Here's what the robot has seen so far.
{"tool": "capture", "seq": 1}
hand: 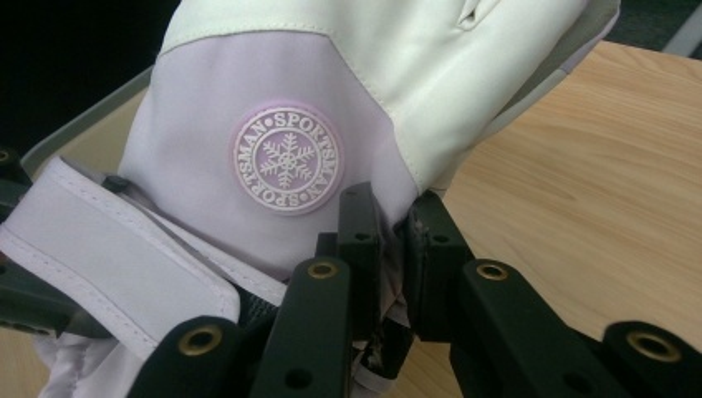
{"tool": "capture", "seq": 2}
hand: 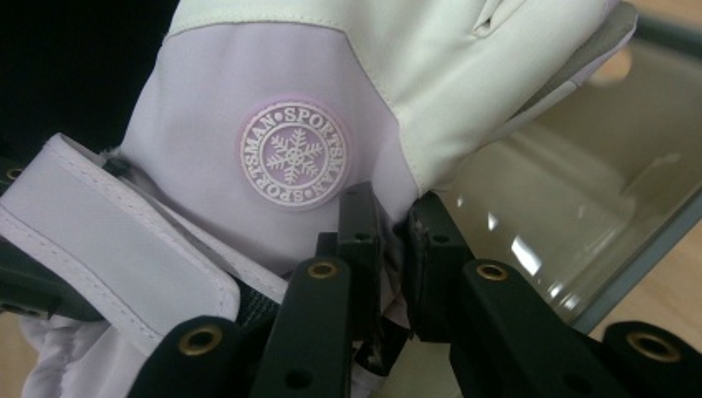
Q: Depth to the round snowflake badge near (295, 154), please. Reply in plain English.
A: It's 93 millimetres away.
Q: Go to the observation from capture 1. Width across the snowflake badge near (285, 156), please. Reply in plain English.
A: I'd put it at 27 millimetres.
